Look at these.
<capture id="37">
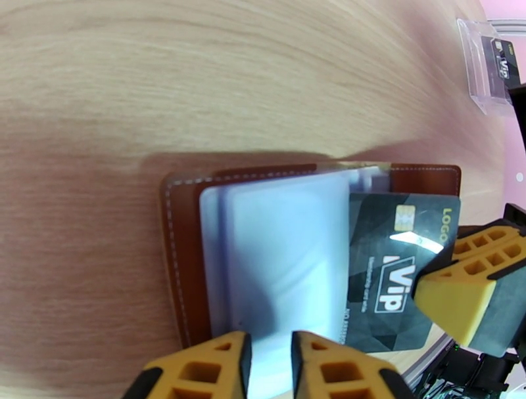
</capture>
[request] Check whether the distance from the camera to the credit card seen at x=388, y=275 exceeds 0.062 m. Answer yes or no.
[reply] yes
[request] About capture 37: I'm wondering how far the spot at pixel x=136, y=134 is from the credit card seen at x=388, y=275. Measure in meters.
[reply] 0.111
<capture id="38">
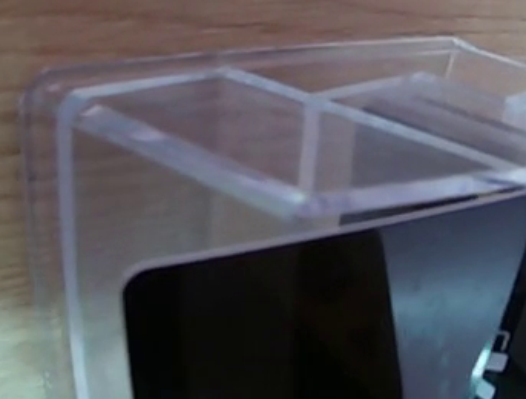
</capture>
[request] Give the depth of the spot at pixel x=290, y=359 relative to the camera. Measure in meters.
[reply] 0.076
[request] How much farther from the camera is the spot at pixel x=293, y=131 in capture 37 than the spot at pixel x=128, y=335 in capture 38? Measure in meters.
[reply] 0.032
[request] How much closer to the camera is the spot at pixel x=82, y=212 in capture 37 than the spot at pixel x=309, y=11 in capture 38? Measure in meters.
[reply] 0.049
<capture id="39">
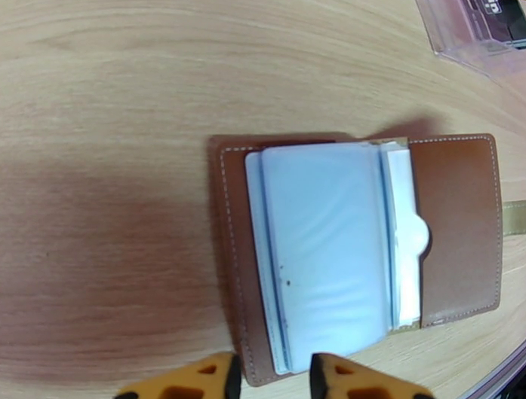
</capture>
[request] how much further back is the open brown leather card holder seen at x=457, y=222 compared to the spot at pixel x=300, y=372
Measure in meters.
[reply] 0.021
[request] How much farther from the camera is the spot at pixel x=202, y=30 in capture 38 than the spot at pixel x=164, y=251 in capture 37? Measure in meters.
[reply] 0.025
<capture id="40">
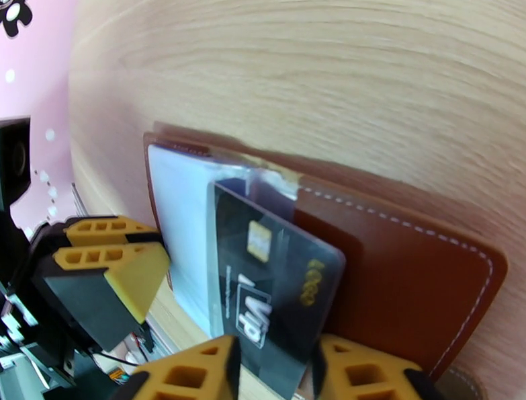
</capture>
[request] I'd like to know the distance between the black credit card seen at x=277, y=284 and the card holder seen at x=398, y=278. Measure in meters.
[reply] 0.037
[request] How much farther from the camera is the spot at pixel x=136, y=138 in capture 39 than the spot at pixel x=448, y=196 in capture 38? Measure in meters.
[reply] 0.036
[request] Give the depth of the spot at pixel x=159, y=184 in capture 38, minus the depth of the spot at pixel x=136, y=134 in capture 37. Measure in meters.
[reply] 0.042
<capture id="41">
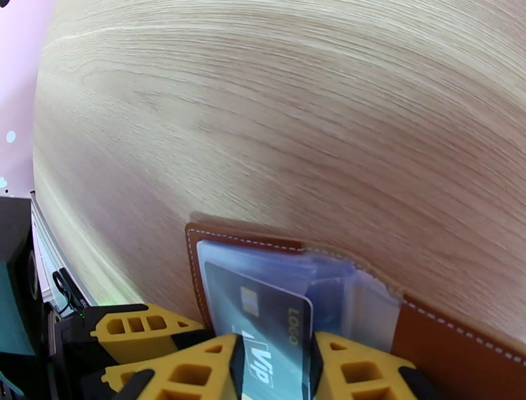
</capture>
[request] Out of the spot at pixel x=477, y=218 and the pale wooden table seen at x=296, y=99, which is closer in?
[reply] spot at pixel x=477, y=218
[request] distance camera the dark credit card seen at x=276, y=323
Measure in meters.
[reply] 0.095
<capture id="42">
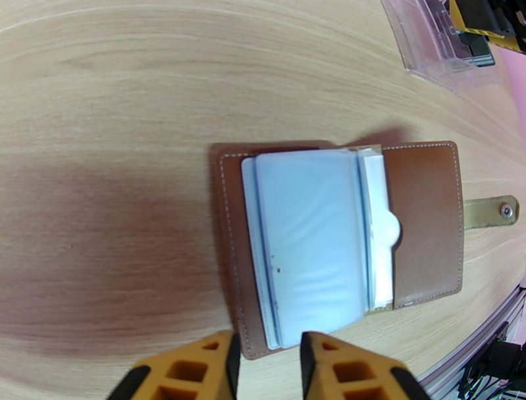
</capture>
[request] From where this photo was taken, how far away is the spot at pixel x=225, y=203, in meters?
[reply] 0.121
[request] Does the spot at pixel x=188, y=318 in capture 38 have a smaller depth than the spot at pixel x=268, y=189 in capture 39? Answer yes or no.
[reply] yes
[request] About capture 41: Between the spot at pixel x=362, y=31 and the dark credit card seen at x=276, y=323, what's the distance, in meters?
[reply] 0.103
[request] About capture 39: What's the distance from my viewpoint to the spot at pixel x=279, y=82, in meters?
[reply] 0.138
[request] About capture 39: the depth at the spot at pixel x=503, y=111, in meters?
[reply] 0.224
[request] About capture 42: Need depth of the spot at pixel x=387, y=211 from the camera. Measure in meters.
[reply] 0.150
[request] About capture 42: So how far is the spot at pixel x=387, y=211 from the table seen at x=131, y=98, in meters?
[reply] 0.149
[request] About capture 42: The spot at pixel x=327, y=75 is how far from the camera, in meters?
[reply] 0.154
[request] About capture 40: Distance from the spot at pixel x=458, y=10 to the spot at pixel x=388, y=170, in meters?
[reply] 0.044
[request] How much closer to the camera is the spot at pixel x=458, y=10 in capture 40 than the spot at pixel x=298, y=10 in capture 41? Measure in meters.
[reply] 0.038
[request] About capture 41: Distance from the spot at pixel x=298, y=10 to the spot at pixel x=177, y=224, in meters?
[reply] 0.108
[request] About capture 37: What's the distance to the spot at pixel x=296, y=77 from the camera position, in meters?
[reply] 0.095
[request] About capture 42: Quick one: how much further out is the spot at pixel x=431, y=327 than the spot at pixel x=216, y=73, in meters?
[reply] 0.069
